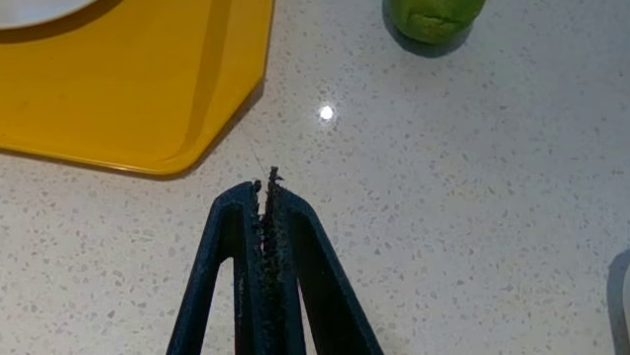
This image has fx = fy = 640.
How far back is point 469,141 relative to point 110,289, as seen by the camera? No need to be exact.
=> 3 in.
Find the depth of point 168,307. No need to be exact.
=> 11 in.
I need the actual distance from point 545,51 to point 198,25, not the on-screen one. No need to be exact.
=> 8 in.
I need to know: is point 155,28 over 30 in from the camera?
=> No.
